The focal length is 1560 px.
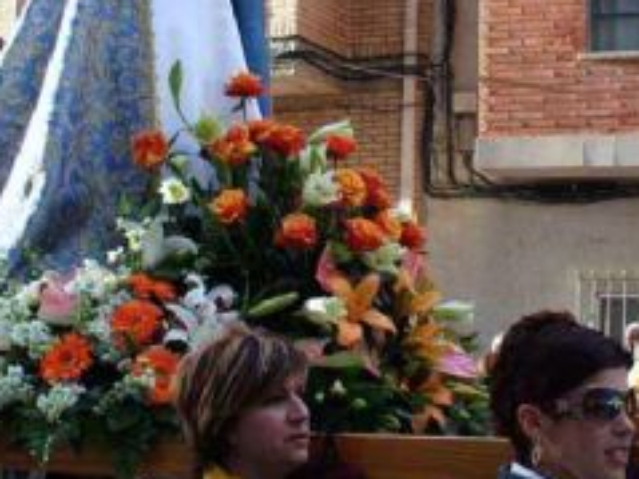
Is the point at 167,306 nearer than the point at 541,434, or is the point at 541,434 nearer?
the point at 541,434

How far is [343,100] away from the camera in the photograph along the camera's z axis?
50.3 feet

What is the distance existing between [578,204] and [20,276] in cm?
1093

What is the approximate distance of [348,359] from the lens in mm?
3319

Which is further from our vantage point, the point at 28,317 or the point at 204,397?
the point at 28,317

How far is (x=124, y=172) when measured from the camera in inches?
161

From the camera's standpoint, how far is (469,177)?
585 inches

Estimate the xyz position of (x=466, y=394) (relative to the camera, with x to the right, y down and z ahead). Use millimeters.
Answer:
(353, 371, 3738)

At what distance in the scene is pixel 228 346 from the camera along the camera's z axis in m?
2.81

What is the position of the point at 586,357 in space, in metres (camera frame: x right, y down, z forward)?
(0.44, 0.19, 2.57)

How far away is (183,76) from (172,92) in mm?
87

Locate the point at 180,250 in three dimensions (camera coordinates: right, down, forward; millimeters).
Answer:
(-325, 24, 3686)

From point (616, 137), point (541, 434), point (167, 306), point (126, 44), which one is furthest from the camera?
point (616, 137)

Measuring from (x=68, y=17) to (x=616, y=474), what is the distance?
2286 mm

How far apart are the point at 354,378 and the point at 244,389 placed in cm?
63

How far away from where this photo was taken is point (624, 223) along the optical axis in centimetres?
1415

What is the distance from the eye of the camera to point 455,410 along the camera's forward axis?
12.1 ft

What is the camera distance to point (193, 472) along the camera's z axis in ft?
10.1

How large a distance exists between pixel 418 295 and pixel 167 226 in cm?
63

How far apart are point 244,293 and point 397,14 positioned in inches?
471

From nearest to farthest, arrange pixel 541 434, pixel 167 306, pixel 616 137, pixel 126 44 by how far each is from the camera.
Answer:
1. pixel 541 434
2. pixel 167 306
3. pixel 126 44
4. pixel 616 137

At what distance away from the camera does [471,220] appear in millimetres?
14749

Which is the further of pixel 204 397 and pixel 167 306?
pixel 167 306
